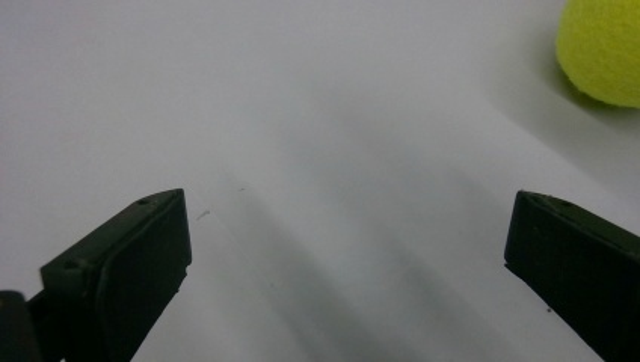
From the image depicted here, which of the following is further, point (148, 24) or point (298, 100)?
point (148, 24)

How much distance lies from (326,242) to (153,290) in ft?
0.244

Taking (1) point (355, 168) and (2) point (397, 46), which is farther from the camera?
(2) point (397, 46)

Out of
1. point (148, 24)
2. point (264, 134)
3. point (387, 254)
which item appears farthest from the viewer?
point (148, 24)

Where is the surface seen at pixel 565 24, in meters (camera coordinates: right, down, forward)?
(0.101, -0.064, 0.134)

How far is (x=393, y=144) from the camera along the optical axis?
0.149 m

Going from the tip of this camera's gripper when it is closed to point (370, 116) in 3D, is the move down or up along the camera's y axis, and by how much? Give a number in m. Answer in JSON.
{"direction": "up", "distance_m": 0.036}

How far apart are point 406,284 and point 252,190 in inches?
2.93

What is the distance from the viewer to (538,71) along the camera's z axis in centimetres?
15.9

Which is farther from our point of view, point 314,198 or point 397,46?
point 397,46

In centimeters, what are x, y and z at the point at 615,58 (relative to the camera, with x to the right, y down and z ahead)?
(10.6, -4.4, 11.7)

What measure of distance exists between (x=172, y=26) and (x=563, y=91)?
202 millimetres

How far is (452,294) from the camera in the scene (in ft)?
0.412

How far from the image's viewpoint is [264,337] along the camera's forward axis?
0.403ft

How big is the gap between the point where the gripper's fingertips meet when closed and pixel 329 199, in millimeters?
29

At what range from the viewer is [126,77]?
169mm

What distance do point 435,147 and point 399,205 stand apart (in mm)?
33

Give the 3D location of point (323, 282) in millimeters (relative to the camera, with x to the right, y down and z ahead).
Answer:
(2, 40, 129)

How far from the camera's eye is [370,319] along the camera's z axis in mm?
124

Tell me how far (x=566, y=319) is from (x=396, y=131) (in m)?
0.096

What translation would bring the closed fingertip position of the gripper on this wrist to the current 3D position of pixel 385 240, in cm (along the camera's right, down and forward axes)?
(1.8, 1.8, 2.1)

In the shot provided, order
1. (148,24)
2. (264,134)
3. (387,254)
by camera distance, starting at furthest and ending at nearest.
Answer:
(148,24), (264,134), (387,254)

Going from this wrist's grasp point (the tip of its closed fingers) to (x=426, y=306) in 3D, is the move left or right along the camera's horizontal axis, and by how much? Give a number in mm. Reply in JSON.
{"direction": "right", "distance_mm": 32}

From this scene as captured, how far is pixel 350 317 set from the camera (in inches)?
4.90

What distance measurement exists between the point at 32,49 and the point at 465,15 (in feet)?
0.771

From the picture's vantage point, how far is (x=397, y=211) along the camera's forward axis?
0.138 m

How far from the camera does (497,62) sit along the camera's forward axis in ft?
0.531
